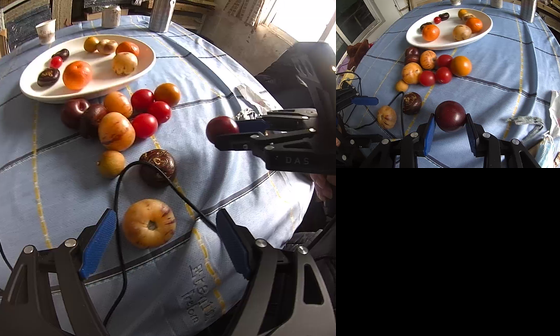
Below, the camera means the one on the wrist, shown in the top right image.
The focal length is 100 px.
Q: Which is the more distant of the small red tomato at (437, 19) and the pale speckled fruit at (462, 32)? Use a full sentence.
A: Out of the small red tomato at (437, 19) and the pale speckled fruit at (462, 32), the one further from the camera is the small red tomato.
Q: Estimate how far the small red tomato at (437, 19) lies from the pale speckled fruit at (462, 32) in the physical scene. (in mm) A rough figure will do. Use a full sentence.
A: The Euclidean distance from the pale speckled fruit at (462, 32) to the small red tomato at (437, 19) measures 158 mm.
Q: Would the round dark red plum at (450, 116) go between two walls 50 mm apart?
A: yep
